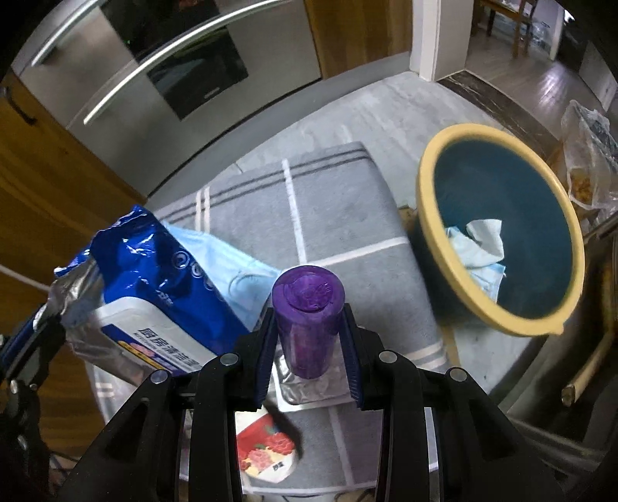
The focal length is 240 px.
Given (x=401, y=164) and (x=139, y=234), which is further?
(x=401, y=164)

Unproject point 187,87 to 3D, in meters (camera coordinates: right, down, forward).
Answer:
(-0.264, -0.363, 0.368)

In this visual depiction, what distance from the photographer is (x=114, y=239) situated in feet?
0.274

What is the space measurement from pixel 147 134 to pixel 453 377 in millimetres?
614

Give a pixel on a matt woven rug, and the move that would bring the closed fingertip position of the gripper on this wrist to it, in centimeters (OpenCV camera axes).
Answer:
(332, 209), offset (2.4, -8.7, 12.6)

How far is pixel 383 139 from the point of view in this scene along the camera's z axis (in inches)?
22.14

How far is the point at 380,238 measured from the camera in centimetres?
23.3

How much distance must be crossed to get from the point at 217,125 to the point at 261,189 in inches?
14.49

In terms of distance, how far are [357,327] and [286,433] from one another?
17.6 centimetres

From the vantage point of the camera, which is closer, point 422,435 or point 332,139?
point 422,435

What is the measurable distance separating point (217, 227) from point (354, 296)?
0.183 meters

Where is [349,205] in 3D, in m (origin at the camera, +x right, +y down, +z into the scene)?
(0.044, -0.054, 0.252)

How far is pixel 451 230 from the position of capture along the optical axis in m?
0.377

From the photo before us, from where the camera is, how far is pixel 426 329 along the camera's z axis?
0.195 meters

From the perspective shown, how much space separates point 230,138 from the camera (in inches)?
21.94

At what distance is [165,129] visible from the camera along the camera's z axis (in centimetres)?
41.7

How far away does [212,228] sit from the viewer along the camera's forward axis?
0.281 m

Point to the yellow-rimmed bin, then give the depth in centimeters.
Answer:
(498,232), 31.1 centimeters

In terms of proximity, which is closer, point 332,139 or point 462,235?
point 462,235

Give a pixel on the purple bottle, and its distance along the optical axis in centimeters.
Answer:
(306, 317), 9.4 centimeters
